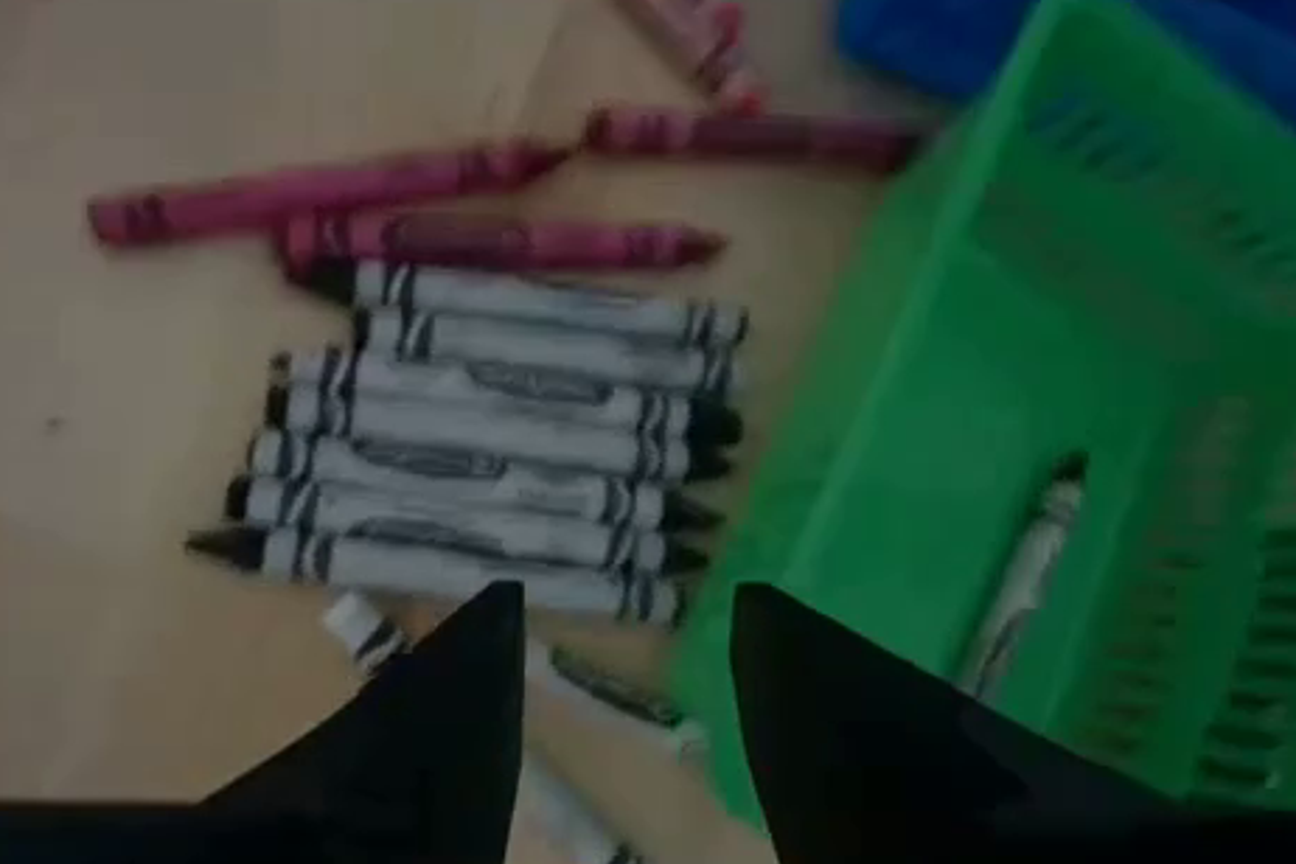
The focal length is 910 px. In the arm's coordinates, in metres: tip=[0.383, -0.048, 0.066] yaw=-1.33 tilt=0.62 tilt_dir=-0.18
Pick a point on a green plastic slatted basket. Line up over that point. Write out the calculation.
Green plastic slatted basket: at (1109, 410)
Where the gripper would land: (510, 642)
Offset right in the image ≈ 0.144 m
Offset up in the image ≈ 0.055 m
Image right, in the arm's axes = (cos(yaw), sin(yaw)) = (cos(-1.33), sin(-1.33)) = (0.238, -0.971)
Image up, in the arm's axes = (-sin(yaw), cos(yaw)) = (0.971, 0.238)
Move = offset right × image right + offset up × image up = 0.144 × (0.238, -0.971) + 0.055 × (0.971, 0.238) = (0.088, -0.127) m
New position = tip + move = (0.383, -0.048) + (0.088, -0.127) = (0.471, -0.175) m
Distance to move = √(0.088² + (-0.127)²) = 0.155 m
Lined up already (within 0.02 m)? 0.155 ≥ 0.02, so no
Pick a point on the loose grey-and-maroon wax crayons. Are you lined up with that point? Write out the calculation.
Loose grey-and-maroon wax crayons: at (495, 447)
Where the gripper would land: (510, 642)
Offset right in the image ≈ -0.006 m
Offset up in the image ≈ 0.035 m
Image right, in the arm's axes = (cos(yaw), sin(yaw)) = (cos(-1.33), sin(-1.33)) = (0.238, -0.971)
Image up, in the arm's axes = (-sin(yaw), cos(yaw)) = (0.971, 0.238)
Move = offset right × image right + offset up × image up = -0.006 × (0.238, -0.971) + 0.035 × (0.971, 0.238) = (0.033, 0.014) m
New position = tip + move = (0.383, -0.048) + (0.033, 0.014) = (0.416, -0.034) m
Distance to move = √(0.033² + 0.014²) = 0.036 m
Lined up (within 0.02 m)? 0.036 ≥ 0.02, so no
